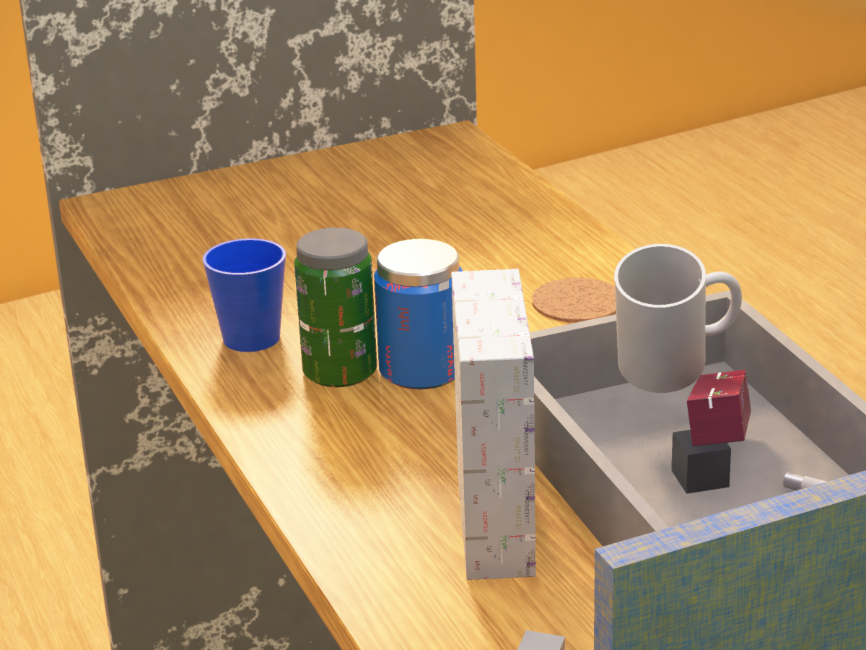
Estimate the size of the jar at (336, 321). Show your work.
Physical size ≈ 15.6 cm
Edges: (330, 227), (341, 386)
Size in the image = √((341 − 330)² + (386 − 227)²) = 159 px
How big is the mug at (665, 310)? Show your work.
Physical size ≈ 13.4 cm
Edges: (626, 379), (696, 256)
Size in the image = √((696 − 626)² + (379 − 256)²) = 142 px
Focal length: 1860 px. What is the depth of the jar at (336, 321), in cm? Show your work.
Depth = focal length × physical size ÷ size in the image = 1860 × 15.6 ÷ 159 = 182.5 cm
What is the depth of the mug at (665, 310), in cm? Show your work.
Depth = focal length × physical size ÷ size in the image = 1860 × 13.4 ÷ 142 = 175.5 cm
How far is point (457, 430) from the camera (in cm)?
161.2
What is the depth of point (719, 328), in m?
1.71
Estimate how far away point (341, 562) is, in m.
1.57
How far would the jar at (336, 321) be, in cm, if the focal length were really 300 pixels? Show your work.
Depth = focal length × physical size ÷ size in the image = 300 × 15.6 ÷ 159 = 29.4 cm
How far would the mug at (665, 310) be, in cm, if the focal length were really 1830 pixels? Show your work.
Depth = focal length × physical size ÷ size in the image = 1830 × 13.4 ÷ 142 = 172.7 cm
